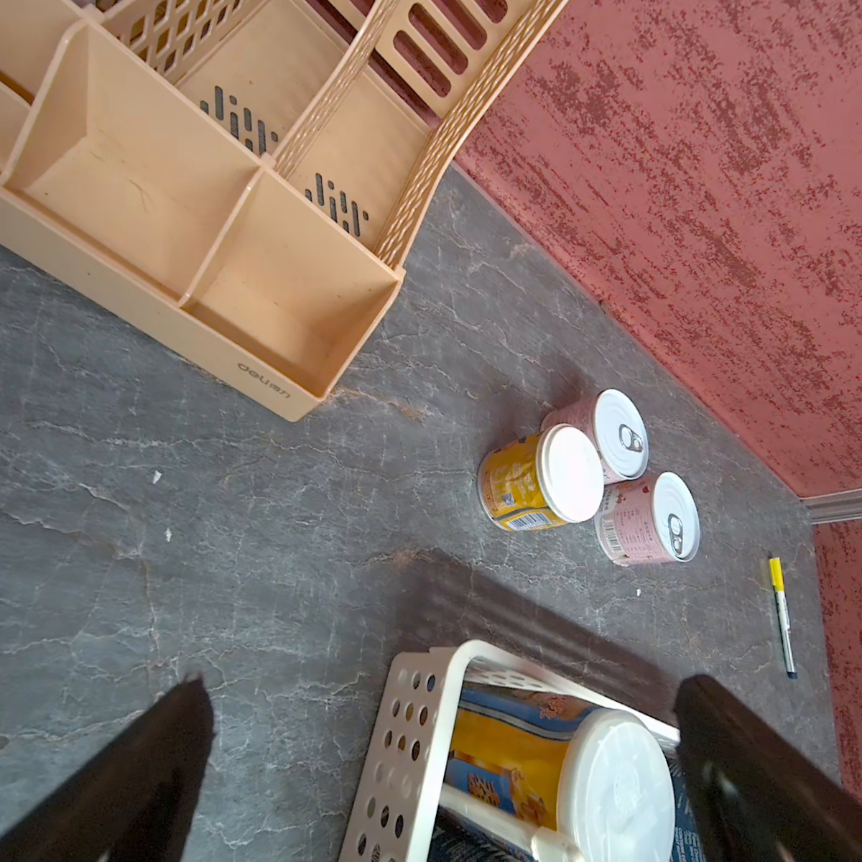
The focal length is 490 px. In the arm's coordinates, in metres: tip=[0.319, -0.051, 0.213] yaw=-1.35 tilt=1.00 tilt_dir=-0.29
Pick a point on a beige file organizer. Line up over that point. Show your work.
Beige file organizer: pixel (187, 151)
Where the gripper would land: (203, 654)
Offset right in the picture ≈ -0.058 m
Offset up in the picture ≈ 0.214 m
Picture right, in the arm's axes = (cos(yaw), sin(yaw)) = (cos(-1.35), sin(-1.35)) = (0.219, -0.976)
Picture up, in the arm's axes = (-sin(yaw), cos(yaw)) = (0.976, 0.219)
Move = offset right × picture right + offset up × picture up = -0.058 × (0.219, -0.976) + 0.214 × (0.976, 0.219) = (0.196, 0.103) m
New position = tip + move = (0.319, -0.051) + (0.196, 0.103) = (0.515, 0.052) m
Distance to move = √(0.196² + 0.103²) = 0.221 m
Lined up before moving (within 0.02 m)? 0.221 ≥ 0.02, so no
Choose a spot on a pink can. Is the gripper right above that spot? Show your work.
Pink can: pixel (646, 522)
Where the gripper would land: (203, 654)
Offset right in the picture ≈ 0.333 m
Offset up in the picture ≈ 0.089 m
Picture right, in the arm's axes = (cos(yaw), sin(yaw)) = (cos(-1.35), sin(-1.35)) = (0.219, -0.976)
Picture up, in the arm's axes = (-sin(yaw), cos(yaw)) = (0.976, 0.219)
Move = offset right × picture right + offset up × picture up = 0.333 × (0.219, -0.976) + 0.089 × (0.976, 0.219) = (0.160, -0.306) m
New position = tip + move = (0.319, -0.051) + (0.160, -0.306) = (0.479, -0.357) m
Distance to move = √(0.160² + (-0.306)²) = 0.345 m
Lined up (within 0.02 m)? 0.345 ≥ 0.02, so no
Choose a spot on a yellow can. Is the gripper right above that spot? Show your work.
Yellow can: pixel (541, 477)
Where the gripper would land: (203, 654)
Offset right in the picture ≈ 0.185 m
Offset up in the picture ≈ 0.101 m
Picture right, in the arm's axes = (cos(yaw), sin(yaw)) = (cos(-1.35), sin(-1.35)) = (0.219, -0.976)
Picture up, in the arm's axes = (-sin(yaw), cos(yaw)) = (0.976, 0.219)
Move = offset right × picture right + offset up × picture up = 0.185 × (0.219, -0.976) + 0.101 × (0.976, 0.219) = (0.139, -0.158) m
New position = tip + move = (0.319, -0.051) + (0.139, -0.158) = (0.458, -0.209) m
Distance to move = √(0.139² + (-0.158)²) = 0.210 m
Lined up (within 0.02 m)? 0.210 ≥ 0.02, so no
